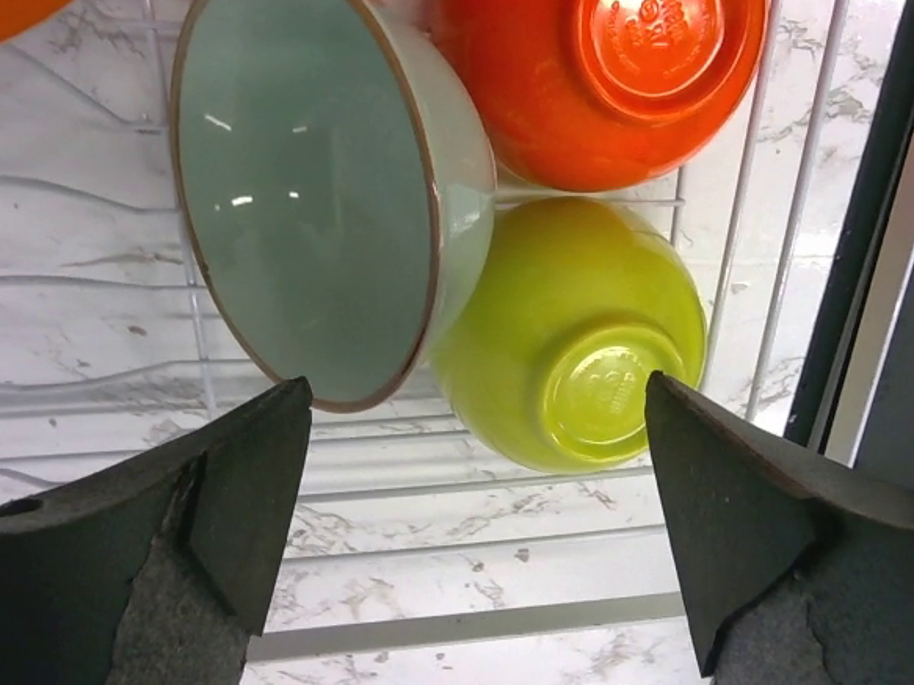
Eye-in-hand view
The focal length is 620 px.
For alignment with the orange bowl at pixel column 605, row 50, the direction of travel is right.
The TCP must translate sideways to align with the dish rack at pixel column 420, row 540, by 3.1 centimetres to the left.
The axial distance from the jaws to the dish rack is 3.2 centimetres.
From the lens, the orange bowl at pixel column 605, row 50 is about 16.2 centimetres away.
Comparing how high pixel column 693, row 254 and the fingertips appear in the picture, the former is higher.
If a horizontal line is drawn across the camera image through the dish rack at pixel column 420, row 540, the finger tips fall above it.
